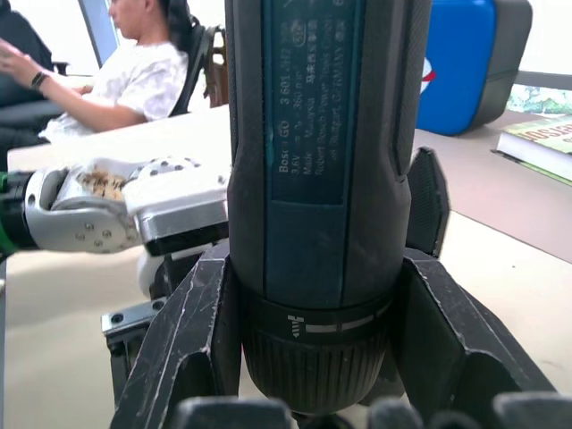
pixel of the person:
column 134, row 80
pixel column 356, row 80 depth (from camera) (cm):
6
